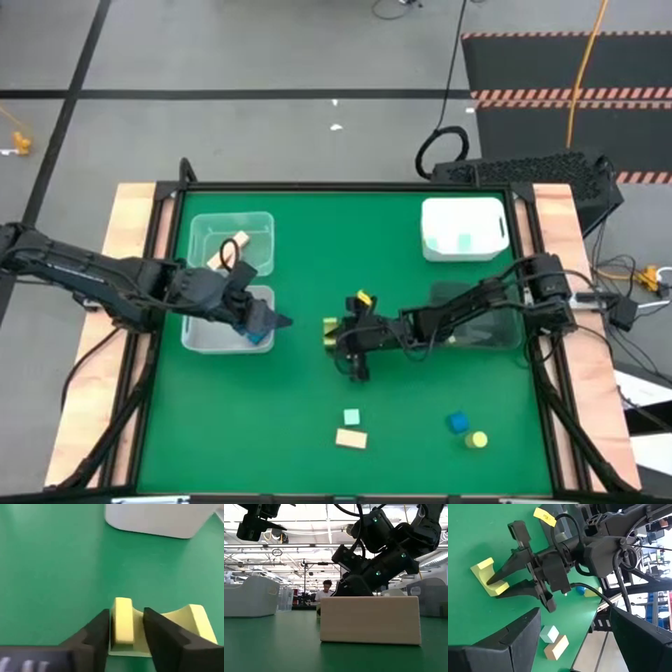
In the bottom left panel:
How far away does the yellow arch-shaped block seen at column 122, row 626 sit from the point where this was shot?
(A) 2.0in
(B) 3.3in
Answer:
B
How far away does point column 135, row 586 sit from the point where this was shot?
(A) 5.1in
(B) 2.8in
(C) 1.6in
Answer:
A
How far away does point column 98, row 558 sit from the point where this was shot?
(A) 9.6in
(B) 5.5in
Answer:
B
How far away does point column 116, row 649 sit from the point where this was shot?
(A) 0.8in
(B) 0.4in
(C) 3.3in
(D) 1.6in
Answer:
C
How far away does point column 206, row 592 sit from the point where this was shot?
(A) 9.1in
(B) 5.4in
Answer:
B
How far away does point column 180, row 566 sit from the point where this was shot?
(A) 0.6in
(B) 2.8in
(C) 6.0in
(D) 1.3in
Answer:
C
